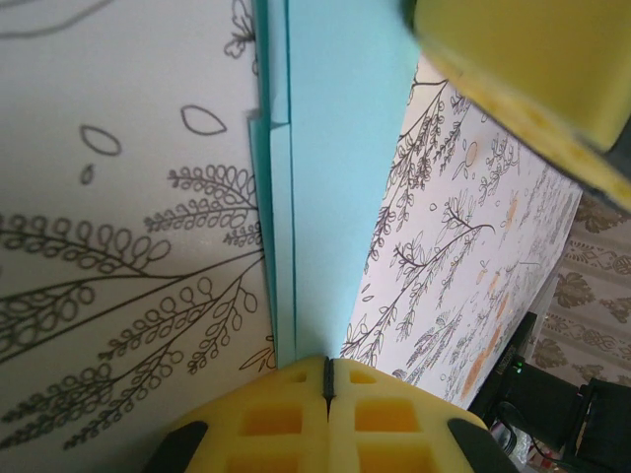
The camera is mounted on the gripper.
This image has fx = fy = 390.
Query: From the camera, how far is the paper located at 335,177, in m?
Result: 0.072 meters
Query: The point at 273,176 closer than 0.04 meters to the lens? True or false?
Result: false
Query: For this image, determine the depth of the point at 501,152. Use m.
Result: 0.159 meters
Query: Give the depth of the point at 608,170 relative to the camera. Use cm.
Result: 6.3 centimeters
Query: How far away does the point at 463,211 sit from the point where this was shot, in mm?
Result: 146 millimeters
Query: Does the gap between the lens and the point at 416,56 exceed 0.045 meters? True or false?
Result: true
